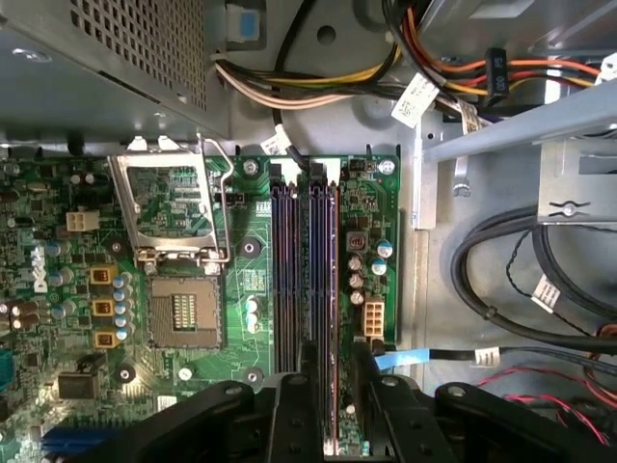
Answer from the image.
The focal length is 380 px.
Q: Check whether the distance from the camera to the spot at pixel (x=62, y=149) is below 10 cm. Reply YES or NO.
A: NO.
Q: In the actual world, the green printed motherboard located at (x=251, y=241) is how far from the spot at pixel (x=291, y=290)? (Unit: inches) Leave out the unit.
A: 1.4
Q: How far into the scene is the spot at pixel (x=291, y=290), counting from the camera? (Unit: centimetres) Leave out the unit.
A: 20.5
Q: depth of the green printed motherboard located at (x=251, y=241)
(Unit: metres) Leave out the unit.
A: 0.208
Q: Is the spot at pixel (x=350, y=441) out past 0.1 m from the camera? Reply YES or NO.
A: YES.
